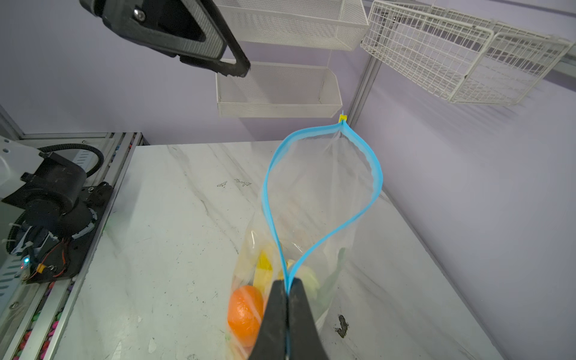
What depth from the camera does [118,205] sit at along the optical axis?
0.455 m

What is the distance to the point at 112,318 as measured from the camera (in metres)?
0.321

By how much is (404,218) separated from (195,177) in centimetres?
58.3

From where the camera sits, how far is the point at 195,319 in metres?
0.334

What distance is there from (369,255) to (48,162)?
24.43 inches

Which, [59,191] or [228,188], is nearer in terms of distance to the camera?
[59,191]

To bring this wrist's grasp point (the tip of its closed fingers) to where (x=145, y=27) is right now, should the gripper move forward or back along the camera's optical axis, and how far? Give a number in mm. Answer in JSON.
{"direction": "forward", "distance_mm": 57}

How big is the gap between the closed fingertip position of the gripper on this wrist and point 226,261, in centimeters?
35.1

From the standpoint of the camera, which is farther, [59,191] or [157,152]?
[157,152]

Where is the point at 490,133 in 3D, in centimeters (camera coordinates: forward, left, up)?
(38.3, -39.2, 7.1)

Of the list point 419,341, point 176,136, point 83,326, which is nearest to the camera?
point 83,326

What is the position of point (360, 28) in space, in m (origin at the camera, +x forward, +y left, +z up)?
(0.419, -0.158, 0.284)

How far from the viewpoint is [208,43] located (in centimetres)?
15.6

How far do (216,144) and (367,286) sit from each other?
21.50 inches

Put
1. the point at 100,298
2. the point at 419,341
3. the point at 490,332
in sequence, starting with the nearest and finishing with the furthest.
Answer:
the point at 100,298
the point at 419,341
the point at 490,332

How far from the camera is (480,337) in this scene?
376mm

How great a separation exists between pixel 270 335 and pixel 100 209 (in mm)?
542

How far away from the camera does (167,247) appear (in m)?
0.408

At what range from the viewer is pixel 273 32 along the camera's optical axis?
406 millimetres

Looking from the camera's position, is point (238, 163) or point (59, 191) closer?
point (59, 191)

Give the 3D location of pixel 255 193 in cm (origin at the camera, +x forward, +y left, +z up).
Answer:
(53.5, 7.7, -5.0)

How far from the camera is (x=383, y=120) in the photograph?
642 mm

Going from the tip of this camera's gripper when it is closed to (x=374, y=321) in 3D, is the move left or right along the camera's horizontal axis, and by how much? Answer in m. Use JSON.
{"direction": "right", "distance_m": 0.166}

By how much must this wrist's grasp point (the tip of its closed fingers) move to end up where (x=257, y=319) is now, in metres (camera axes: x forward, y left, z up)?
(0.172, 0.034, -0.129)

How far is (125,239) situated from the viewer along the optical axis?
40.6cm

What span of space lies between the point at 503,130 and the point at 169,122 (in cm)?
81.3

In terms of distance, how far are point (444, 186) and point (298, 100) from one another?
44.6 cm
